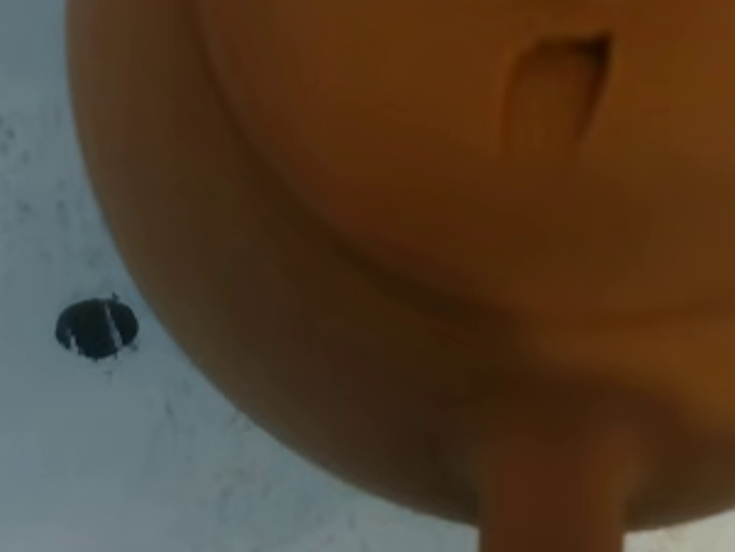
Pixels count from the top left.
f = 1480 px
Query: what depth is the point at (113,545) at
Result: 17.4 cm
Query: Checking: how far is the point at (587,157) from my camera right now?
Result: 9.7 cm
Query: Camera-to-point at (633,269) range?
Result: 9.8 cm
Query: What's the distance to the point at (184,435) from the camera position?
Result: 17.3 cm
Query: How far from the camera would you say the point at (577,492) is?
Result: 9.8 cm
